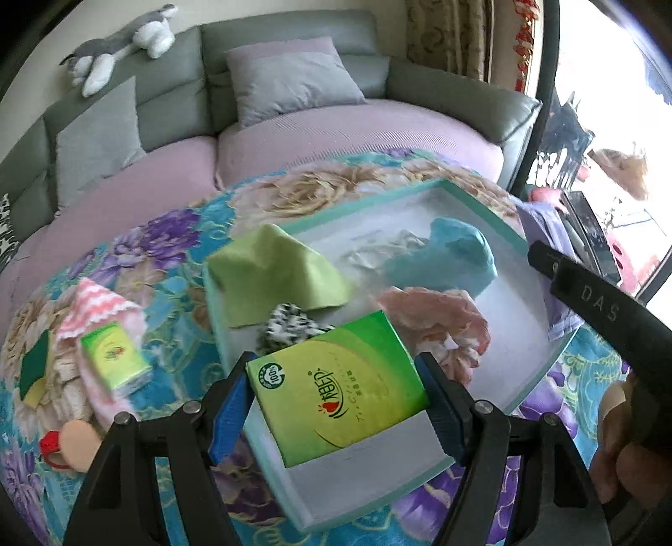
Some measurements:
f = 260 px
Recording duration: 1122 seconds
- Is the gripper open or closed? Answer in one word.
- Closed
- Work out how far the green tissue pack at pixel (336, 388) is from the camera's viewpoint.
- ~9 centimeters
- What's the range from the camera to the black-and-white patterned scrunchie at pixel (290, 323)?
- ~16 centimeters
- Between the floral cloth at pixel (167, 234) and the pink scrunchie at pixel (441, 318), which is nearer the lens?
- The pink scrunchie
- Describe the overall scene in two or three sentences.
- A black hand-held gripper holds a green and yellow pack above a white tray with a teal rim, which contains several crumpled cloths. The tray sits on a colourful floral cover with other small items beside it. Behind it is a grey and pink sofa with cushions and a stuffed toy on top.
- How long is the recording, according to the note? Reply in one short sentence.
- The recording lasts 1122 seconds.
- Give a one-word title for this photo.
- Tidying
